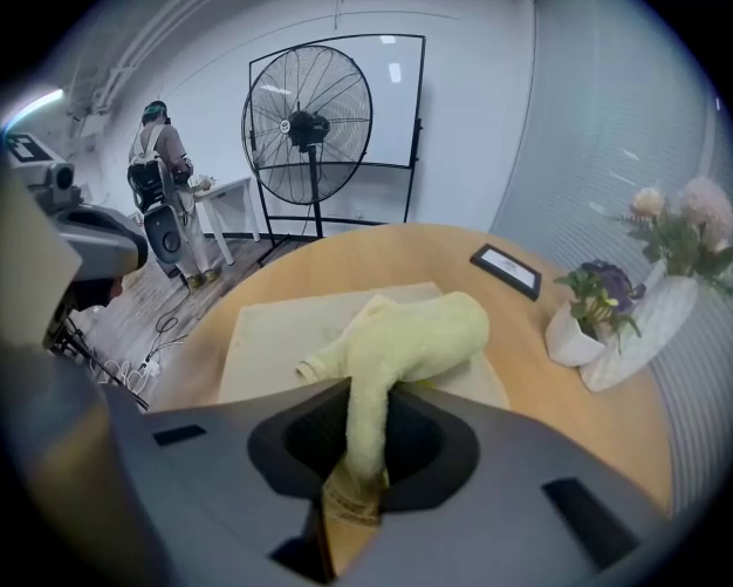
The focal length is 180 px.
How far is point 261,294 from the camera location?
246 millimetres

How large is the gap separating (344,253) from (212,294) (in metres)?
1.616

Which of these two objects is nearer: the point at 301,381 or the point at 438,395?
the point at 438,395

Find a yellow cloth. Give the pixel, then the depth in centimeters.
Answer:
[406,336], 10.5 centimeters

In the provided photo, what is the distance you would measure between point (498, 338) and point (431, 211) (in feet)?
4.669

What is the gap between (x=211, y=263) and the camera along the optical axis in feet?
5.247

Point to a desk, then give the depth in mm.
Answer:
[227,188], 1253 mm

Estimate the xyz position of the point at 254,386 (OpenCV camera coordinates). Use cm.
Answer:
(-8.6, 7.1, 11.4)

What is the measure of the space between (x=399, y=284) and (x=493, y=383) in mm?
185

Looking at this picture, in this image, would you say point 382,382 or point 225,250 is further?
point 225,250

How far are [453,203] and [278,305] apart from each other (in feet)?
4.990

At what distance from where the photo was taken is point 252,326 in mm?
152

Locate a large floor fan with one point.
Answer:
(308, 123)

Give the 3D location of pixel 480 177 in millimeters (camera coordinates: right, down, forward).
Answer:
(847, -868, 1030)

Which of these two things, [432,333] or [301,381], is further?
[301,381]

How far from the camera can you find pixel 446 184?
116.6 cm

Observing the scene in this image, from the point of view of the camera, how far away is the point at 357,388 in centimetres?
9.7

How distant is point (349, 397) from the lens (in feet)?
0.318

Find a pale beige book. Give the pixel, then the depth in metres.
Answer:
(301, 332), 0.152 metres

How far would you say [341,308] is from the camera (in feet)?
0.569

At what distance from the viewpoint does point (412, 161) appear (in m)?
0.969
